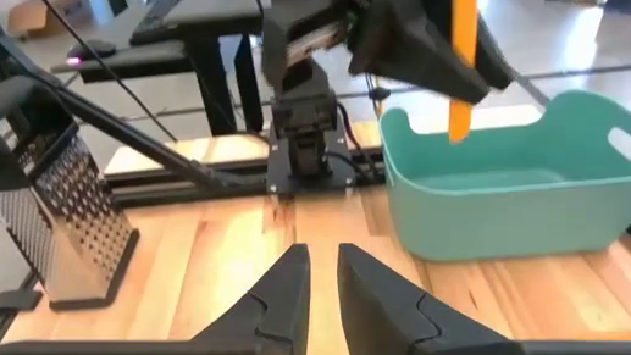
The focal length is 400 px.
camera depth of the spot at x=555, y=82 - 260 cm
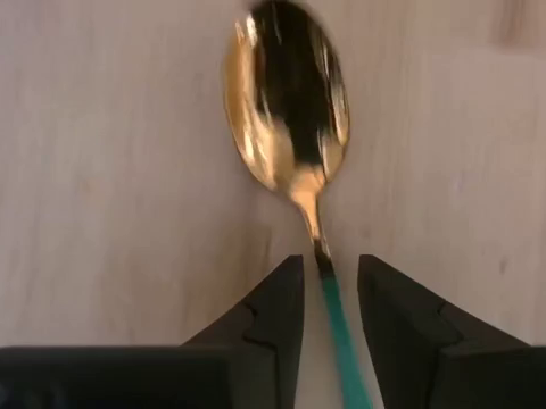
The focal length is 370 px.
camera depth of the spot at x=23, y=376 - 4 cm
